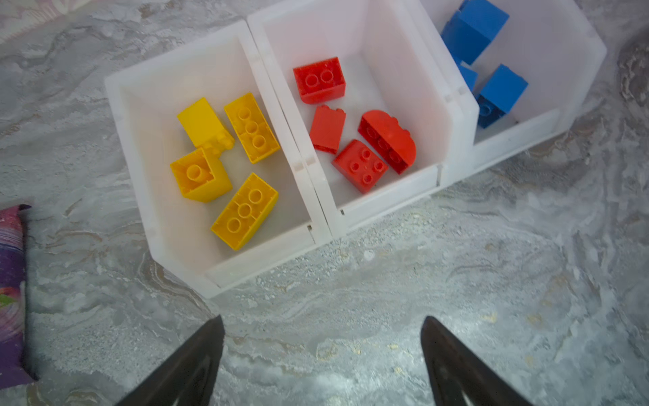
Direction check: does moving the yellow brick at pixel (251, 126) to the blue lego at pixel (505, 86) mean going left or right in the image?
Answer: right
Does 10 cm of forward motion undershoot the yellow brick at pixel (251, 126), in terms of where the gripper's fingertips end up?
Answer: yes
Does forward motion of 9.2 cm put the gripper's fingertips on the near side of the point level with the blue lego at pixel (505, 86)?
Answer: yes
